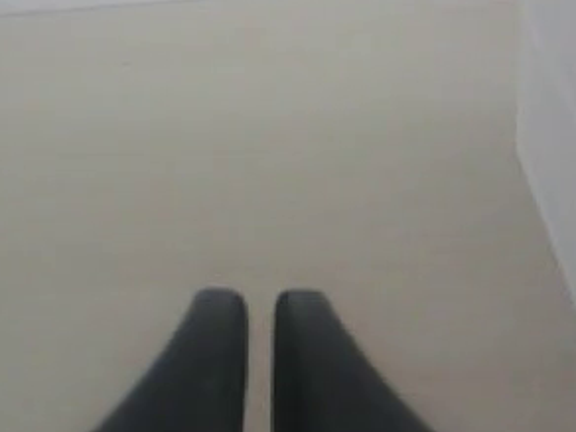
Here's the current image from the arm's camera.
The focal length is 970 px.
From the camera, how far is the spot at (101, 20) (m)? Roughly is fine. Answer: The spot at (101, 20) sits about 0.66 m away.
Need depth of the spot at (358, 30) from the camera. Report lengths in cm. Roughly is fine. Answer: The camera is 61 cm from the spot at (358, 30).
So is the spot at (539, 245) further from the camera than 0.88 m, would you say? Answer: No.
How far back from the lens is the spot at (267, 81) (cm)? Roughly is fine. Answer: 56 cm or so.
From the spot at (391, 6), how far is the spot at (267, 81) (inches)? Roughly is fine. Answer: Approximately 5 in.
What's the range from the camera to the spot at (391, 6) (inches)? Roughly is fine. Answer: Its depth is about 25 in.
